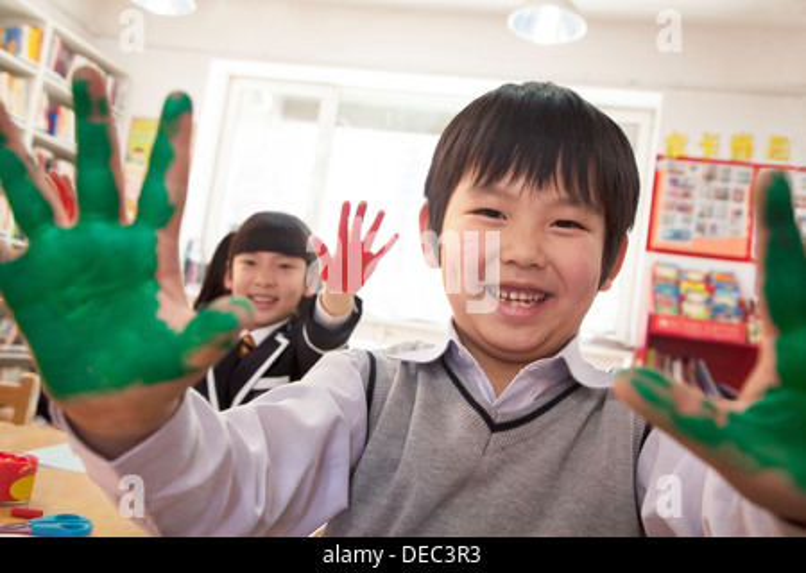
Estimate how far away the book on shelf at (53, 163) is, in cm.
318.2
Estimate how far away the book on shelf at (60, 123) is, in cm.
324.8
